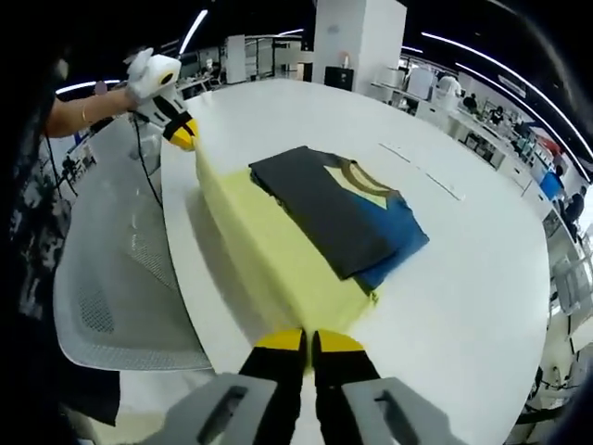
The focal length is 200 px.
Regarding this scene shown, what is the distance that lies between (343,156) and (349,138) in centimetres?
12.1

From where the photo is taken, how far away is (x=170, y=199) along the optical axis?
12.51 inches

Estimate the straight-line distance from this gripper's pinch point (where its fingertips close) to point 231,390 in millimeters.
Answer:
88

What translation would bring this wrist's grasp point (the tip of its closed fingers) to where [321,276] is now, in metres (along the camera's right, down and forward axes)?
(0.008, -0.007, 0.109)

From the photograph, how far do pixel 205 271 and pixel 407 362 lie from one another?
0.281 metres

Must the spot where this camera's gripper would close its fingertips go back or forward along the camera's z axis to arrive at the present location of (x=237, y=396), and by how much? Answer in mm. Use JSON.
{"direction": "back", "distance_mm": 82}

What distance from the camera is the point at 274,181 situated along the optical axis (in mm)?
340

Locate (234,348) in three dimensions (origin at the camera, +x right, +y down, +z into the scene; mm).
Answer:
(-78, 121, 180)

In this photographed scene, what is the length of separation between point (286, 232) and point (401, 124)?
754 millimetres

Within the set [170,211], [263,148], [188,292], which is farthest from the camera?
[263,148]

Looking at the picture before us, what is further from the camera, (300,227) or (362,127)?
(362,127)

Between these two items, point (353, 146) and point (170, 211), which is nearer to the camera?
point (170, 211)

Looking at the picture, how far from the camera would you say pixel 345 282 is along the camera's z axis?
0.234m

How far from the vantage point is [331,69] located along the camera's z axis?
1.839 m

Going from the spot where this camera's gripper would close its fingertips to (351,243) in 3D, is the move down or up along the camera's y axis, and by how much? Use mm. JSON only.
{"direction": "up", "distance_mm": 47}

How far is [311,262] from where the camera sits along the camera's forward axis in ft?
0.811

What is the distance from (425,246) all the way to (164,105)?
0.477 metres

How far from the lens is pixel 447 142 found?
2.105 ft

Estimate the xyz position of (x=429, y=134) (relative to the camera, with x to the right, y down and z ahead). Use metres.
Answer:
(0.542, -0.453, 0.647)

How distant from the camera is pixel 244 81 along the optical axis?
424.9 centimetres

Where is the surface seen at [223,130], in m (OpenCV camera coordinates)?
(-0.266, -0.347, 0.522)

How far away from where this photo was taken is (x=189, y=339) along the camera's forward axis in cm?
18.0

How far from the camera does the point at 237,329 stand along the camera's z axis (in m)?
0.194

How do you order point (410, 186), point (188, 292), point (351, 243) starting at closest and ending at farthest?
point (188, 292) → point (351, 243) → point (410, 186)

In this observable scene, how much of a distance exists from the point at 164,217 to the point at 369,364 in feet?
1.248

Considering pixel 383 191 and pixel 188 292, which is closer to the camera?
pixel 188 292

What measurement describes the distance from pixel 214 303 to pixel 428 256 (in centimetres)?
31.4
